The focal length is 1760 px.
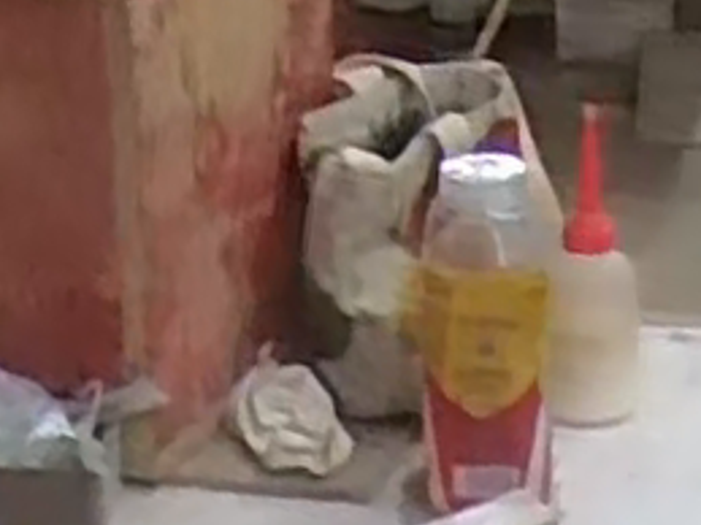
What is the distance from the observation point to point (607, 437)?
3.312 ft

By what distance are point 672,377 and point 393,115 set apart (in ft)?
0.78

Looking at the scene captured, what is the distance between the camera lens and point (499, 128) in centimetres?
104.6

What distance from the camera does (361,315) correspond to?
1.00 m

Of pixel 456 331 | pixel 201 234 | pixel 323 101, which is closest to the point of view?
pixel 456 331

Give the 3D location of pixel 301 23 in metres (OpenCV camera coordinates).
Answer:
(-0.030, -0.145, 1.067)

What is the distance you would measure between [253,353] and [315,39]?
0.20 metres

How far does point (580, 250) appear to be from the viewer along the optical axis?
1.04 m

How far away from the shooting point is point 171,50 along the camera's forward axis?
3.048 feet

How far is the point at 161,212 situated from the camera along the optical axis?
0.94m

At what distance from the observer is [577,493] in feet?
3.06

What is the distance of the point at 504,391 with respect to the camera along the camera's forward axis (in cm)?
90.8

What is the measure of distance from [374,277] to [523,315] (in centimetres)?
12.9

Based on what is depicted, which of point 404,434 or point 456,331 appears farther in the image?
point 404,434

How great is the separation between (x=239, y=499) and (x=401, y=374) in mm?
119

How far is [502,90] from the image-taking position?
41.73 inches

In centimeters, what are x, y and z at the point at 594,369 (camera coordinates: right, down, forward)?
(14.4, 6.3, 104.2)

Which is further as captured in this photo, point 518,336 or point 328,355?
point 328,355

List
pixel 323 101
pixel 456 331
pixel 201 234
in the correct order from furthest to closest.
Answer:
pixel 323 101 → pixel 201 234 → pixel 456 331

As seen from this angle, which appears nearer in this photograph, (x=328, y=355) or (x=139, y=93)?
(x=139, y=93)

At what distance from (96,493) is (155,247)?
13.8cm

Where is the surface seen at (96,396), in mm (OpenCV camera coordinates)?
(-131, 69, 919)

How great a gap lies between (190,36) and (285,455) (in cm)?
23.6
